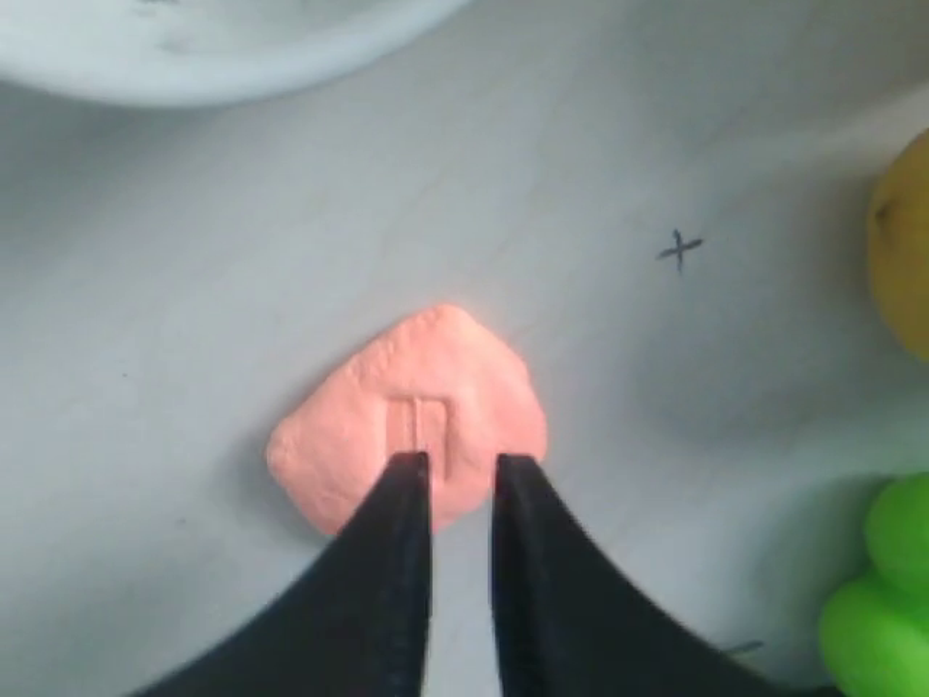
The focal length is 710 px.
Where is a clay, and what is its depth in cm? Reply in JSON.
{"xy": [437, 385], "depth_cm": 15.3}
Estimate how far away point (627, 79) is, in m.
0.15
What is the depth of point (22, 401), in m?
0.17
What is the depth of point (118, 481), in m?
0.17
